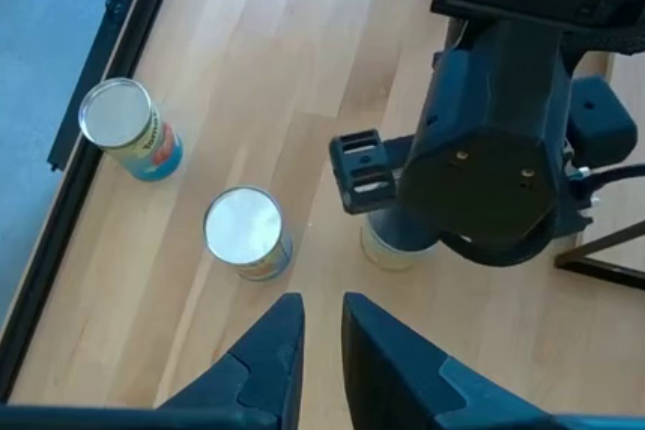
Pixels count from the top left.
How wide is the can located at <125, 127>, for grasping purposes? ~6.1 centimetres.
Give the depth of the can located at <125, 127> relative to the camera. ~44.2 centimetres.
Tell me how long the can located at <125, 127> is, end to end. ~11.3 centimetres.
